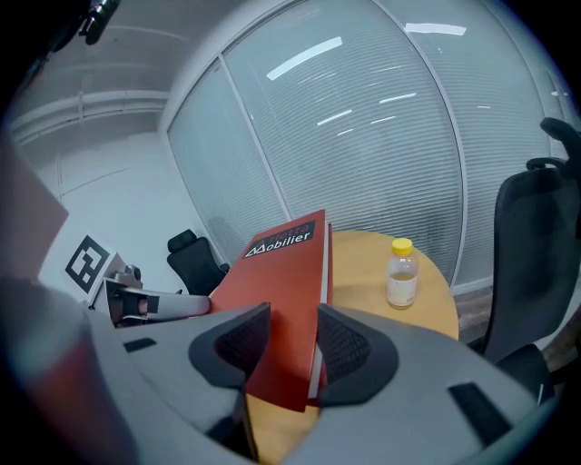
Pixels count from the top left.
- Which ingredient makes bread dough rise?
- Yeast
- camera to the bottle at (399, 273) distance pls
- 0.22 m
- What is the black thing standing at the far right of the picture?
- It is an office chair.
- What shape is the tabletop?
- Round
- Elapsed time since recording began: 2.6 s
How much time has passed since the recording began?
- 2.6 seconds
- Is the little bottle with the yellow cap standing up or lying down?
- It is standing upright.
